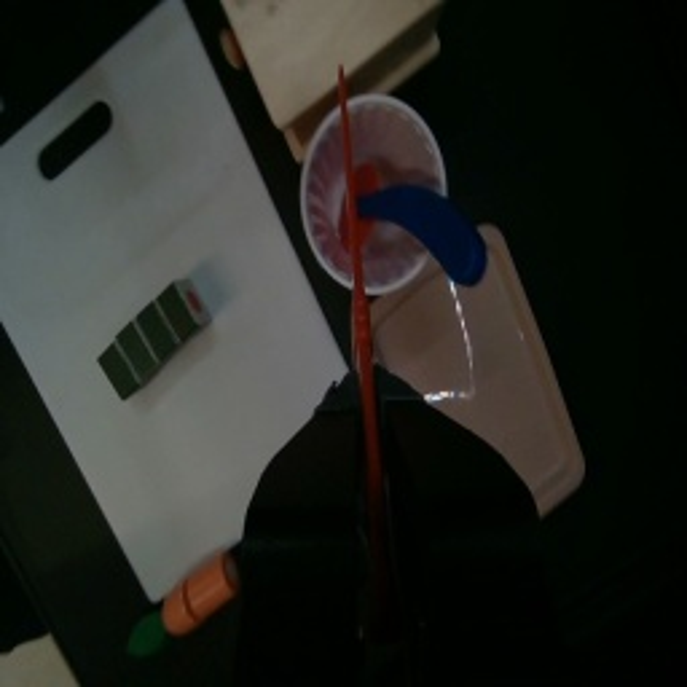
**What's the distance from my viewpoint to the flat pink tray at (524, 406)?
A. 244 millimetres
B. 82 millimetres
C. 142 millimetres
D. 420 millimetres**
D

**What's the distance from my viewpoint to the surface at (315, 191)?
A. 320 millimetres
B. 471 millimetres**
A

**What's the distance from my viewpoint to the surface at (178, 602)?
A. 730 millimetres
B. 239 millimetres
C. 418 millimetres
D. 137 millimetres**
C

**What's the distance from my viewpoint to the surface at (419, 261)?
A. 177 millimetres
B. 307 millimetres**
B

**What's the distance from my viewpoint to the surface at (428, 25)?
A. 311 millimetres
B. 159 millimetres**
A

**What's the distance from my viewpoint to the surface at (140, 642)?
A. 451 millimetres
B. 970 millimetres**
A

